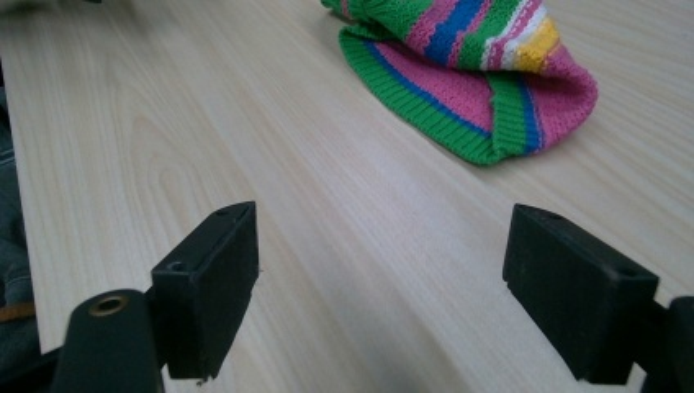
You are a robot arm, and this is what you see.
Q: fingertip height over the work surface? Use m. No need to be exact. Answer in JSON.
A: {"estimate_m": 0.05}
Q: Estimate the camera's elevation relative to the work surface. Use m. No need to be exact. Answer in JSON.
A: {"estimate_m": 0.15}
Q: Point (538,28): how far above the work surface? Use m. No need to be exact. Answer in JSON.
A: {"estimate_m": 0.03}
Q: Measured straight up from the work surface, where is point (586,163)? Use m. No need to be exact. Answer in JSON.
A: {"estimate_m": 0.00}
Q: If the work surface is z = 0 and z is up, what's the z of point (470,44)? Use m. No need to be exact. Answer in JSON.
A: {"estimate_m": 0.02}
